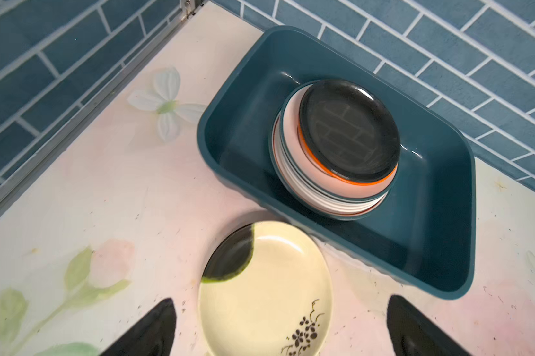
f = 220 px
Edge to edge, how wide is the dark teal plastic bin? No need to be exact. Roughly 359mm.
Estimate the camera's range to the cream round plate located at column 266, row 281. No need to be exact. Its depth is about 255mm.
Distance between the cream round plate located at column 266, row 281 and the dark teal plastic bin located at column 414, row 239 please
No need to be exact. Somewhere around 235mm.
